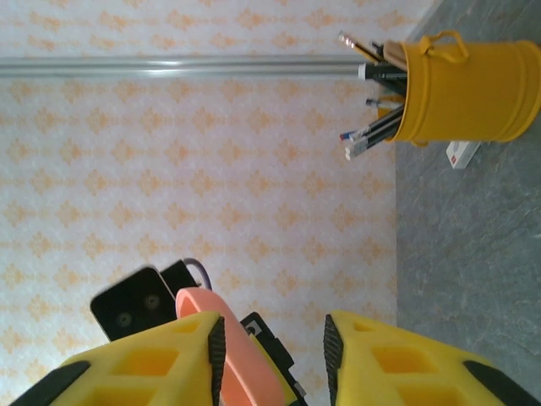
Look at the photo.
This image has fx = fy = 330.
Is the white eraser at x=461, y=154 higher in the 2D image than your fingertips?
Yes

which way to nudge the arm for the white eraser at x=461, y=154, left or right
Right

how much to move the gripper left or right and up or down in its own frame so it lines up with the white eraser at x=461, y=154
21.6 centimetres right and 4.6 centimetres down

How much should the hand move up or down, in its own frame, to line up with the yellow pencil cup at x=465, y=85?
3.9 centimetres up

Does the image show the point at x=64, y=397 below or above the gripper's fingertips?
Below

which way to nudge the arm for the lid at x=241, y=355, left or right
Left

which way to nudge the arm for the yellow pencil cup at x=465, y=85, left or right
Right

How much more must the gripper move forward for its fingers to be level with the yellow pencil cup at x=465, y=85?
22.4 centimetres

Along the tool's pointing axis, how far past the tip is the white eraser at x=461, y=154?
29.5 centimetres

